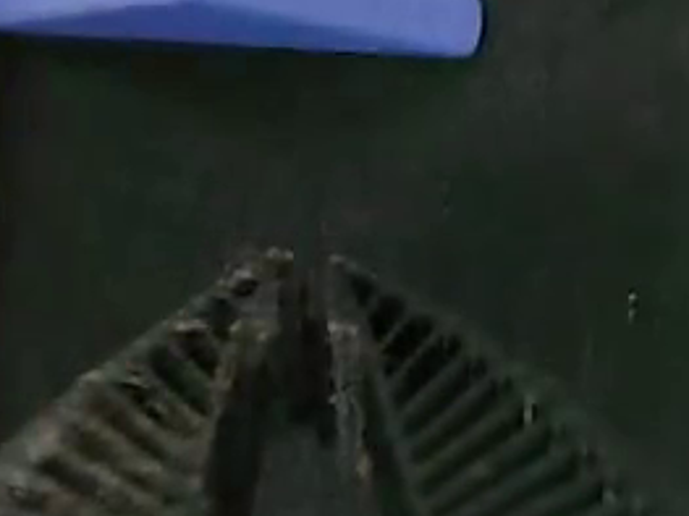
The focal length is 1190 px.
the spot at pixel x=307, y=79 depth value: 6.2 inches
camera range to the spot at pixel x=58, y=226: 6.2 inches
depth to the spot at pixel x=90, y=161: 6.2 inches
